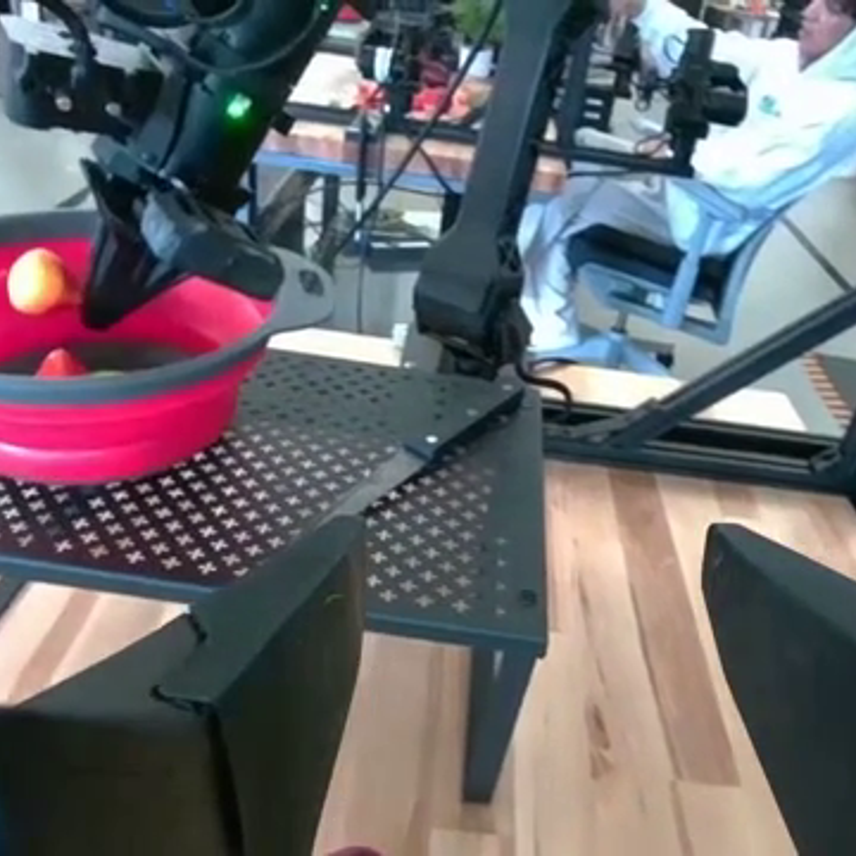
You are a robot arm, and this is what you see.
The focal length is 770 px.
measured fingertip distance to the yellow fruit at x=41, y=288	394 millimeters
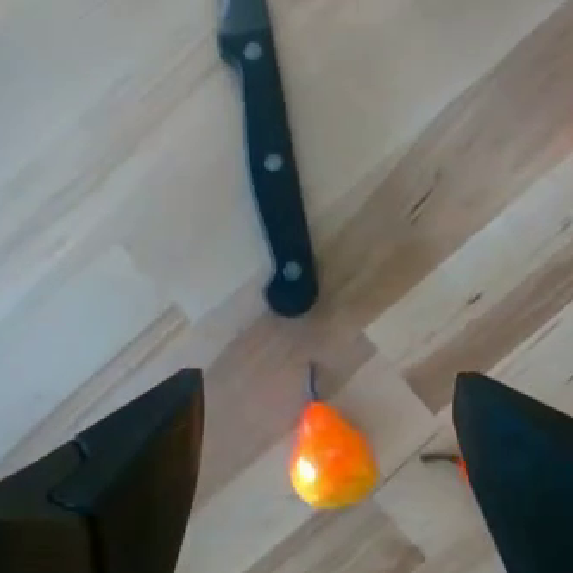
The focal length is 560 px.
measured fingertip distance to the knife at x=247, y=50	149 millimeters
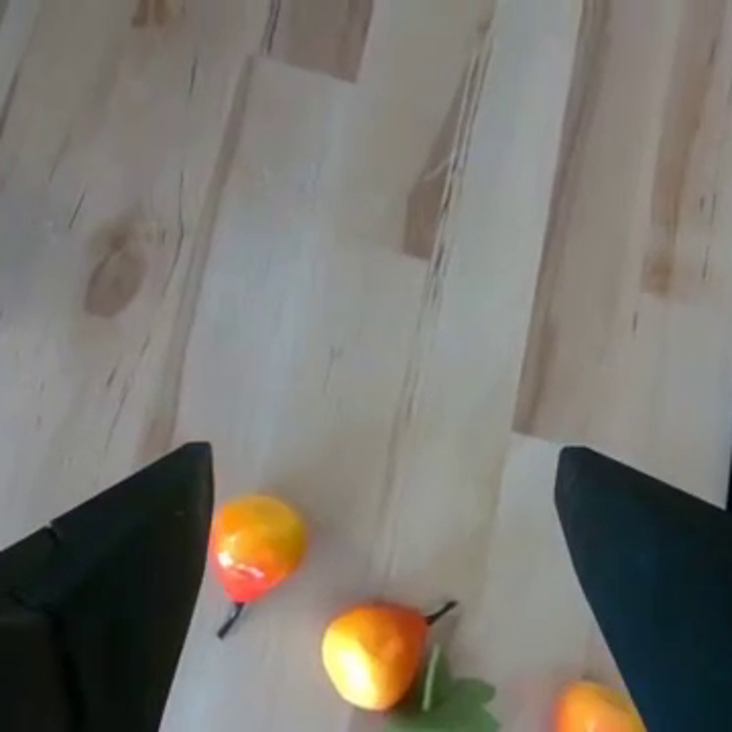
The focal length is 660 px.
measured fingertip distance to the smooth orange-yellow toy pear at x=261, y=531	107 millimeters
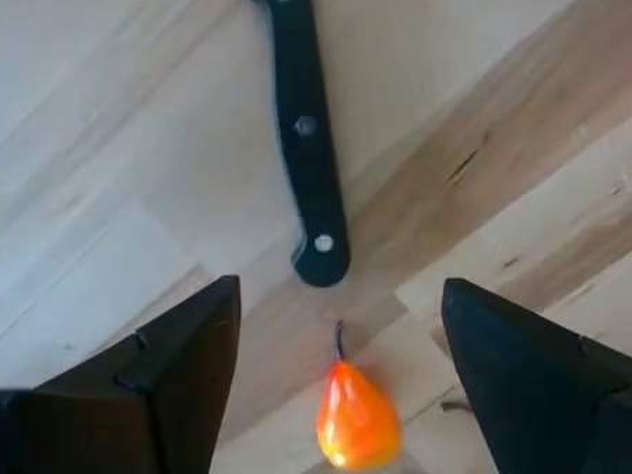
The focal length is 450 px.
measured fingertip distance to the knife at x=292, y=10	91 millimeters
